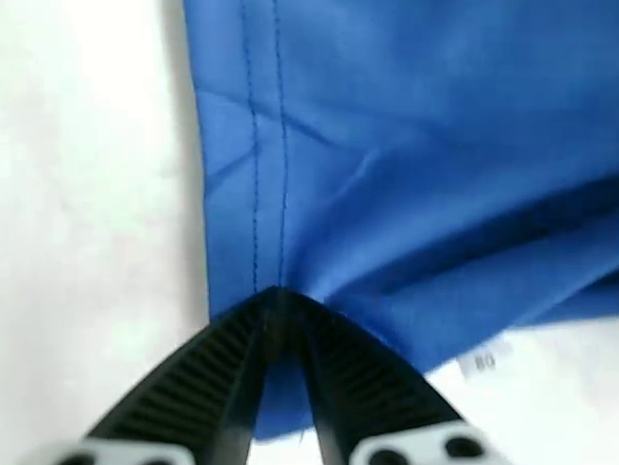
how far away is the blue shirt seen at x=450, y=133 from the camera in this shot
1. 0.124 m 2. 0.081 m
1
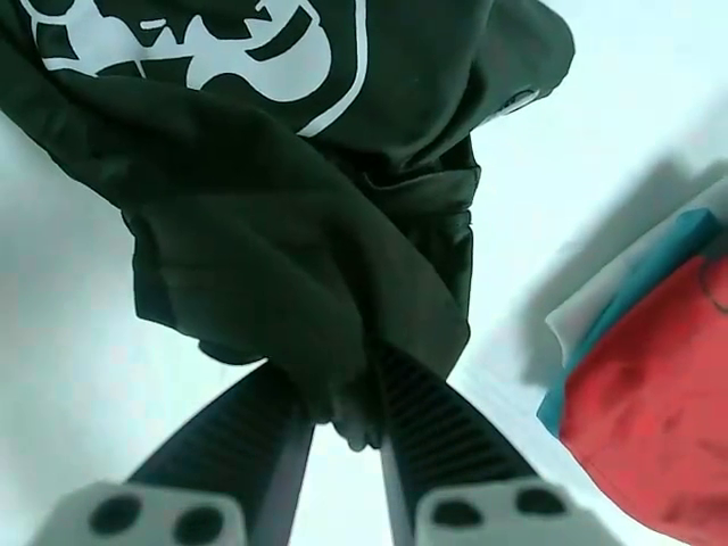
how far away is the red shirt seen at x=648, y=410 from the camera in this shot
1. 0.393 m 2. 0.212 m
2
